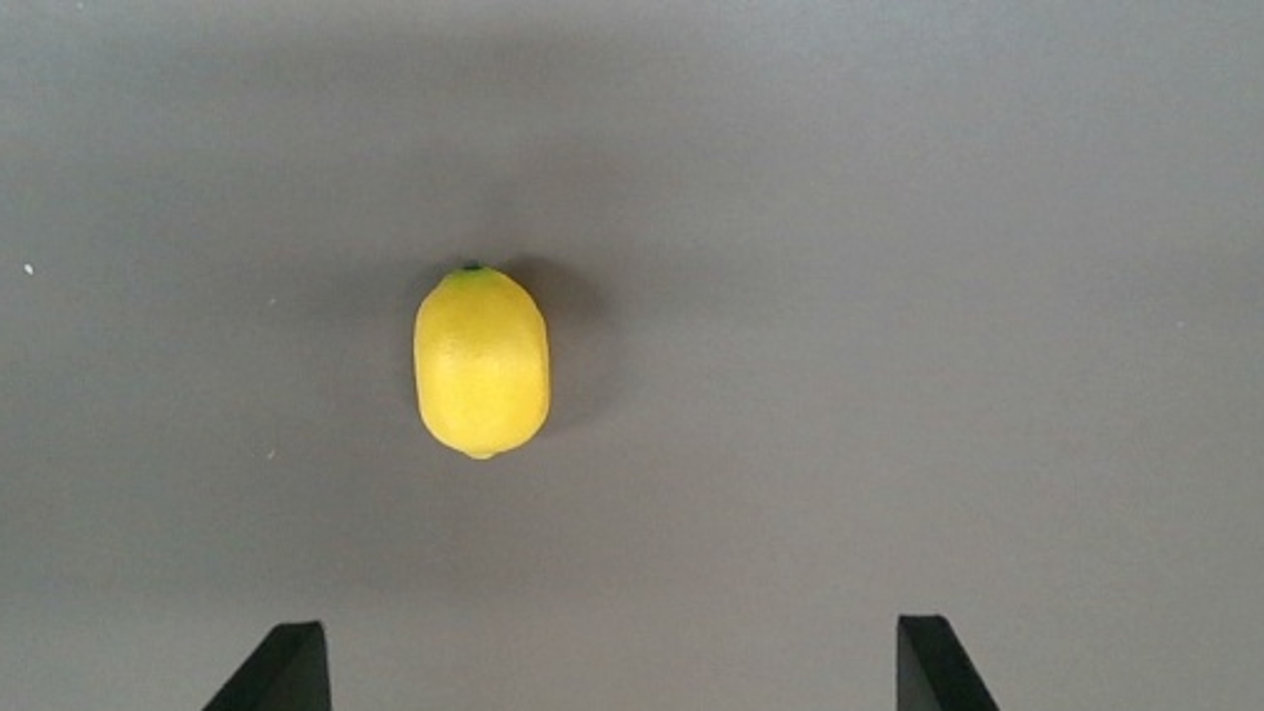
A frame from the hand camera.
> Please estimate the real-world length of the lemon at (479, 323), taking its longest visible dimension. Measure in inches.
3.4
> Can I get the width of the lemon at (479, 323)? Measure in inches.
2.3
